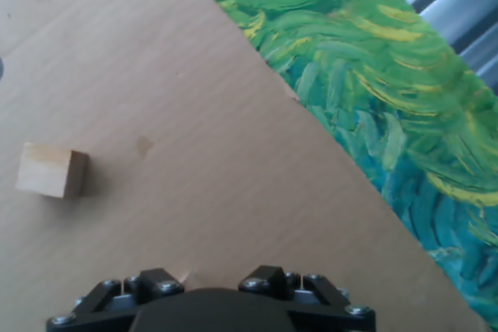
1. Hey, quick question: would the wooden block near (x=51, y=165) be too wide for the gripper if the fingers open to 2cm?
yep
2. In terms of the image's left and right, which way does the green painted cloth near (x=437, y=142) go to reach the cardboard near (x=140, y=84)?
left
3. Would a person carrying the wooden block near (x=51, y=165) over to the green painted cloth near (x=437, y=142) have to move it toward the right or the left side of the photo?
right
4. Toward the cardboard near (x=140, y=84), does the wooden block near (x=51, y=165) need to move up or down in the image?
up
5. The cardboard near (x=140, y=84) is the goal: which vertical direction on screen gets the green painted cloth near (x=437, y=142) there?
up
